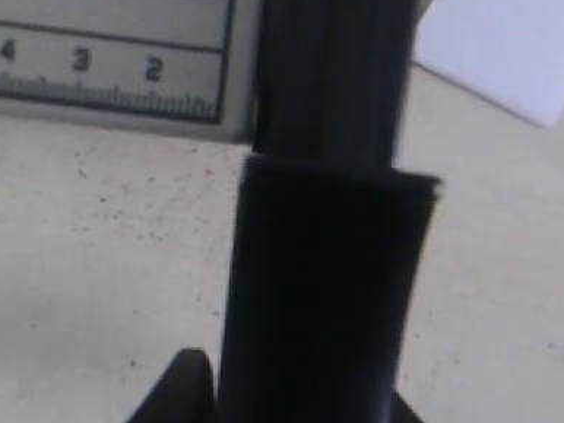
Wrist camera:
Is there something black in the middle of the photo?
Yes, there is a large black object in the middle.
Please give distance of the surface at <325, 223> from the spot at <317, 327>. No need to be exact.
Approximately 1 cm
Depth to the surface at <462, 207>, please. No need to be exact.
Approximately 14 cm
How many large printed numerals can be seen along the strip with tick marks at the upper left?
Three numerals
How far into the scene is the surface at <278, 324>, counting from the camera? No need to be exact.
Approximately 7 cm
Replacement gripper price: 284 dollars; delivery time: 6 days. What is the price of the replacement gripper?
284 dollars
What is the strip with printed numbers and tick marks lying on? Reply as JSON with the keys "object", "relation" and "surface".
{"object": "strip with printed numbers and tick marks", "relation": "on", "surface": "pale speckled surface"}
